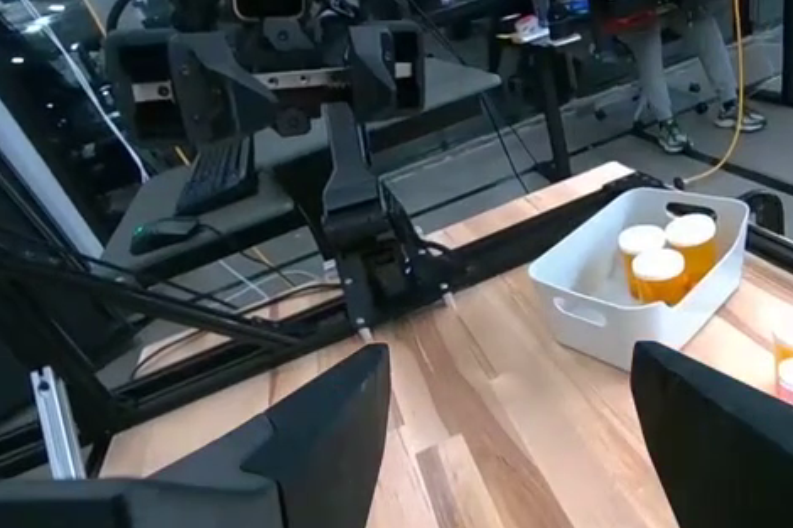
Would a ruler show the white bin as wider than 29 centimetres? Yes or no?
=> No
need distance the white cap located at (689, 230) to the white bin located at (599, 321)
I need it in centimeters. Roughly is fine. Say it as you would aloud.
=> Fourteen centimetres
